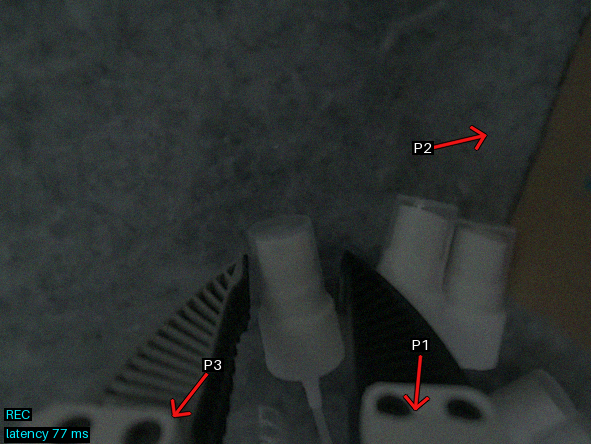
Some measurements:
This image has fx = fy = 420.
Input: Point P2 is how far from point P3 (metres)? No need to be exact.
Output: Looks like 0.11 m.
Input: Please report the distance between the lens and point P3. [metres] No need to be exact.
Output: 0.07 m, roughly.
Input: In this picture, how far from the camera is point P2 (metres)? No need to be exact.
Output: 0.13 m, roughly.
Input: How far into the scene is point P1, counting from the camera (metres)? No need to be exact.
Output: 0.07 m from the camera.
